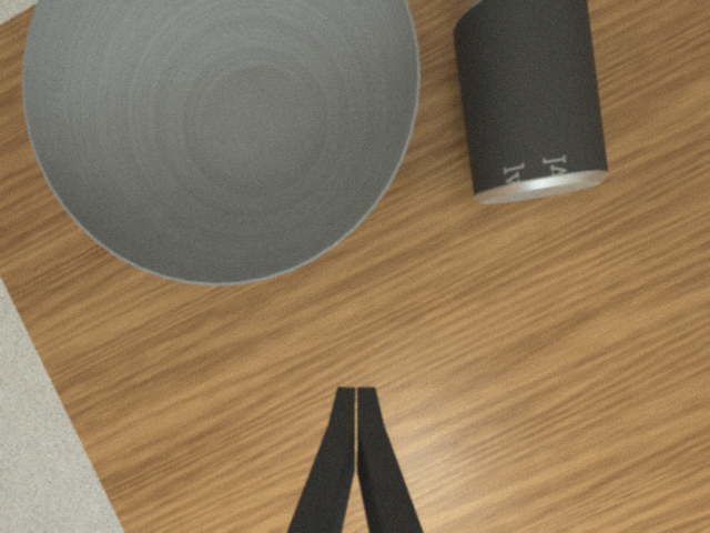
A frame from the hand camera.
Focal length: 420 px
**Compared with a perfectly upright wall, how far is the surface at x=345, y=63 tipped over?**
Around 52 deg

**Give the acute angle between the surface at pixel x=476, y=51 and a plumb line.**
Around 33 deg

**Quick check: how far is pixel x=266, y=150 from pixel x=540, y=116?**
Around 179 mm

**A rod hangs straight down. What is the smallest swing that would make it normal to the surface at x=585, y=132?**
Around 25 deg

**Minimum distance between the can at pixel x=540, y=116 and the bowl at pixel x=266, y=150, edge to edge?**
Around 36 mm

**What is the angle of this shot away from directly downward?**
Around 4 deg

